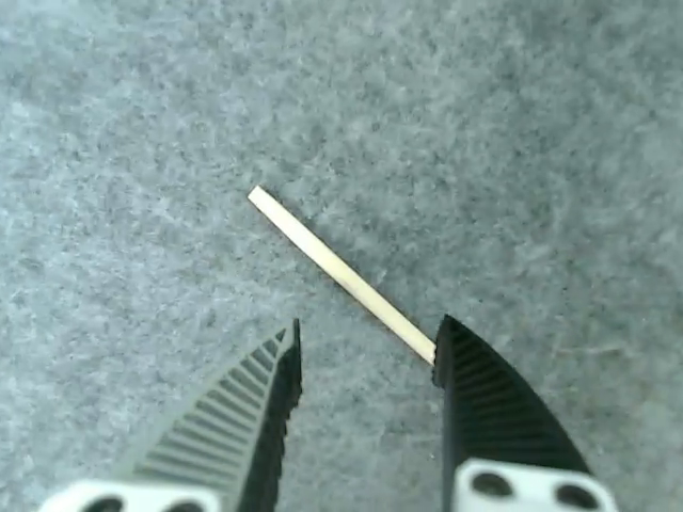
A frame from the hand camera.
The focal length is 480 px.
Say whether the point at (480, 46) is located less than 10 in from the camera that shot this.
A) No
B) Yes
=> B
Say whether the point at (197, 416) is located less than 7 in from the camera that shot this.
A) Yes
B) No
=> A
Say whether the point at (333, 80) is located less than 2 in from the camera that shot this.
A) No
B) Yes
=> A
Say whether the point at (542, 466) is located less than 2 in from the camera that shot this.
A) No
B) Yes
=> A
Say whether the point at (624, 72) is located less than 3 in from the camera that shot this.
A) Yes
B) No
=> B
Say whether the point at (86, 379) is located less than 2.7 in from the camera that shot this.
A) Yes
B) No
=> B
